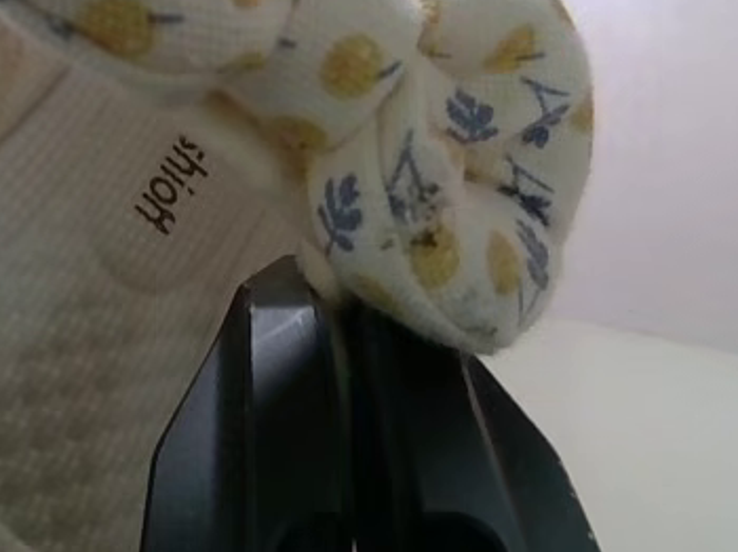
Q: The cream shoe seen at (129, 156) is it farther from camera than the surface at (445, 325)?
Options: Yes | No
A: Yes
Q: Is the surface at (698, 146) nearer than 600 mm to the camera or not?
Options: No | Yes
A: Yes
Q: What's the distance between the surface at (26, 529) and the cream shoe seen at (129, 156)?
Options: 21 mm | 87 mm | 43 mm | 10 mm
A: 43 mm
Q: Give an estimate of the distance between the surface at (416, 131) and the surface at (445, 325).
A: 16 mm
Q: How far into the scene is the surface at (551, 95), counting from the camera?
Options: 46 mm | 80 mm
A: 80 mm
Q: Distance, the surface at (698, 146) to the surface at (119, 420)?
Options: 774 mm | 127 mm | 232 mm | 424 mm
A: 232 mm
